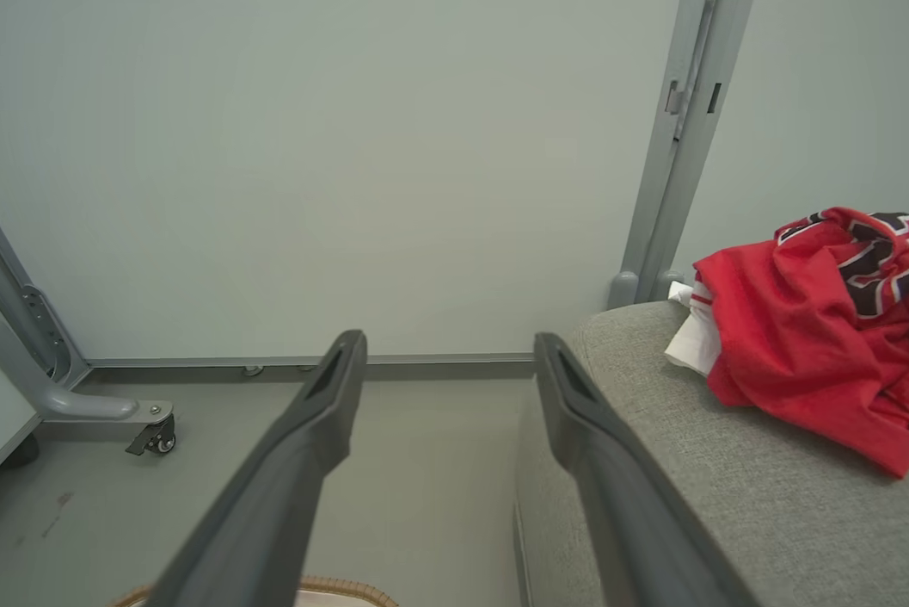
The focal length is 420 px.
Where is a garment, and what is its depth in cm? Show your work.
Location: (822, 336)
Edges: (791, 423), (880, 214)
Apparent span = sqrt((880 - 791)^2 + (423 - 214)^2) = 227 px
True span: about 12.3 cm
Depth = focal length * true span / apparent span = 420 * 12.3 / 227 = 22.8 cm
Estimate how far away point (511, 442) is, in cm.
67.7
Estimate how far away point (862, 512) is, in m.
0.199
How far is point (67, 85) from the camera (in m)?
0.512
